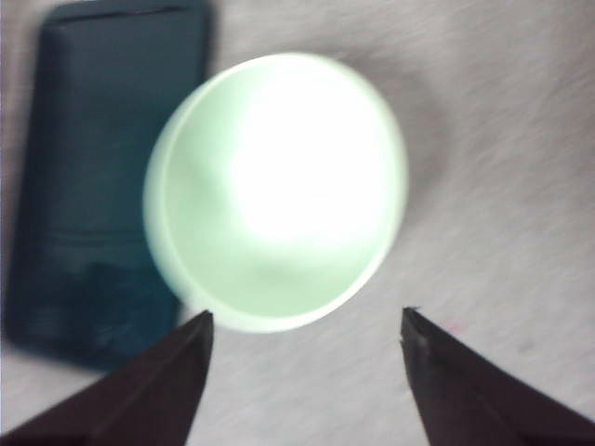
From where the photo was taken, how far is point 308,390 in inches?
10.13

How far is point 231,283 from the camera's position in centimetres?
24.1

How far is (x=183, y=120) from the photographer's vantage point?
0.234m

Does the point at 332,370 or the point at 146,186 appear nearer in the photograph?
the point at 332,370

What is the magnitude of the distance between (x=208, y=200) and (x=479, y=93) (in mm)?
171

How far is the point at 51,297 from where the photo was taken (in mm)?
316

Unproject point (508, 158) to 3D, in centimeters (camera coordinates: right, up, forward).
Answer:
(11.0, 3.5, 23.0)

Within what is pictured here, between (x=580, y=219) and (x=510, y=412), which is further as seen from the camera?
(x=580, y=219)

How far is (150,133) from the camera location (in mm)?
296

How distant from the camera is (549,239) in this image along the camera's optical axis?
8.72 inches

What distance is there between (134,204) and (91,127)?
0.070 m

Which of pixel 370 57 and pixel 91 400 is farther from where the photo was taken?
pixel 370 57

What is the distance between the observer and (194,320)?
117 millimetres

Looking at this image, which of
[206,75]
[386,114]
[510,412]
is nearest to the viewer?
[510,412]

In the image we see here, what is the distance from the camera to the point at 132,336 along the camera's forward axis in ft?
0.956

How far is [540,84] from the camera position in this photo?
0.743ft

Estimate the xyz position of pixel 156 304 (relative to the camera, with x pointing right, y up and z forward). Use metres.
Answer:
(-0.101, -0.056, 0.287)

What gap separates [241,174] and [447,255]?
0.139 m

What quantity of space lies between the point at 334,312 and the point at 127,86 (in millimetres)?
216

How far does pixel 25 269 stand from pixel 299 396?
0.765 feet

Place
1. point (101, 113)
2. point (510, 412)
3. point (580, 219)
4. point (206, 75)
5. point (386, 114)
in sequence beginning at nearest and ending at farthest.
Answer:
point (510, 412) < point (580, 219) < point (386, 114) < point (206, 75) < point (101, 113)

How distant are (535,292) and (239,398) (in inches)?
7.35

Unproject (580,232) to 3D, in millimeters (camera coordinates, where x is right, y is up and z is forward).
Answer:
(141, -6, 217)
